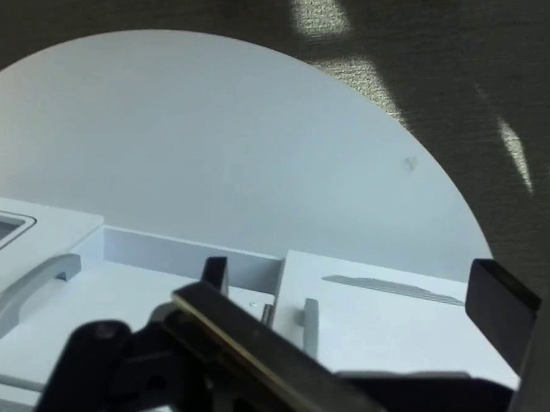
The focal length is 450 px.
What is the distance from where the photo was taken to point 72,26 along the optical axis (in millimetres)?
1337

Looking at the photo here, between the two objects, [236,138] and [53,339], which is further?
[236,138]

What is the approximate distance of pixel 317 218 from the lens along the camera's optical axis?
621 mm

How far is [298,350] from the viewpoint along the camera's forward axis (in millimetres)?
91

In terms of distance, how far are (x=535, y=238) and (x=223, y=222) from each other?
1.084 m

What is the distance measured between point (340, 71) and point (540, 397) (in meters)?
1.255

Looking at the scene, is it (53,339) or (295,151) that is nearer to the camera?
(53,339)

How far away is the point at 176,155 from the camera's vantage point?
62.2cm

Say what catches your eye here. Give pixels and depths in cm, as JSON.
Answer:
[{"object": "dark floor", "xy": [514, 61], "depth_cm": 119.6}, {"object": "round white table", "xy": [213, 122], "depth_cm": 60.1}]

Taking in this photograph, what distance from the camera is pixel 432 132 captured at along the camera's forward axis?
127.9 cm

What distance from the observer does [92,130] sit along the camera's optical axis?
0.627 meters

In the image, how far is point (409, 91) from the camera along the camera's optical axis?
1252 millimetres

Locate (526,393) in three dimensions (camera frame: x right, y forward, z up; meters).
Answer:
(0.046, 0.083, -0.034)

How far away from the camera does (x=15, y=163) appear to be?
2.156ft

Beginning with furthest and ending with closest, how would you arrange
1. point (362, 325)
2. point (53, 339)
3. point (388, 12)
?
1. point (388, 12)
2. point (362, 325)
3. point (53, 339)

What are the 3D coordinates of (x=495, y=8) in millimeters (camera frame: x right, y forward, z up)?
(560, 1164, 502)

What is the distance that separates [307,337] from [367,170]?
0.292 meters

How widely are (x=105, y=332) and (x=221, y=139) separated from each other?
0.522 meters
